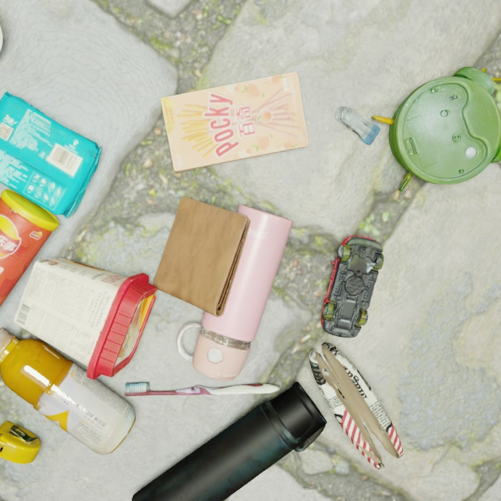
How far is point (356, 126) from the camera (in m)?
0.721
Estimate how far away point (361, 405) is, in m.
0.720
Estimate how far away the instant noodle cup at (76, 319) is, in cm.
71.1
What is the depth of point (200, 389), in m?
0.764
